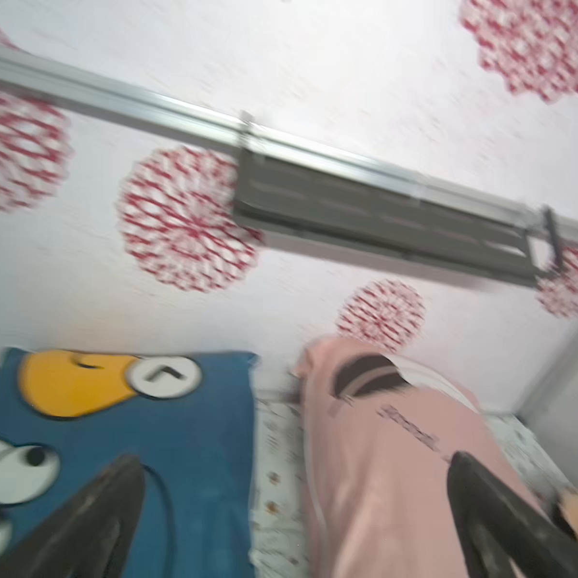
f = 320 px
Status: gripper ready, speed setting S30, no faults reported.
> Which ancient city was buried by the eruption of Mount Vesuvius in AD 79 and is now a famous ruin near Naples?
Pompeii
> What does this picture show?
Two cartoon-decorated pillowcases, one blue and one pink, stand against a white wall with red flower-like patterns, below a metal rail holding a dark grey rack.
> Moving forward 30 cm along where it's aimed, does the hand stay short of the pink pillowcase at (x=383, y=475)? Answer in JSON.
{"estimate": false}
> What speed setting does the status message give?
S30
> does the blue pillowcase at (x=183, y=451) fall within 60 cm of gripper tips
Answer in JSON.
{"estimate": true}
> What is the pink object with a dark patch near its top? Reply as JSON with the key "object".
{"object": "pillowcase"}
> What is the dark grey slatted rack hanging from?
It is hanging from the metal rail on the wall.
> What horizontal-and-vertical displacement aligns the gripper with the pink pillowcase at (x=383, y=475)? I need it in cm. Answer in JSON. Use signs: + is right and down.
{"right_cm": 8, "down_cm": 27}
